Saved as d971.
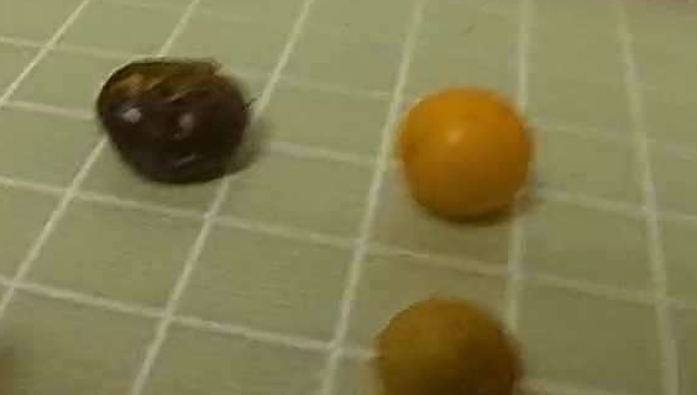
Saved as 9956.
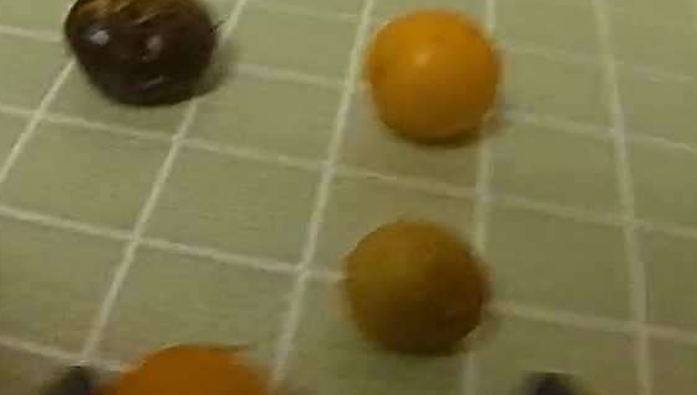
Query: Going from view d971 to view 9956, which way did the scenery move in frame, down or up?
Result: Up
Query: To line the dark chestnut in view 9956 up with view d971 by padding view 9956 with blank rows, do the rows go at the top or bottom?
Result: Top
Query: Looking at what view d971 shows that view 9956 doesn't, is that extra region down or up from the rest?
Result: Up
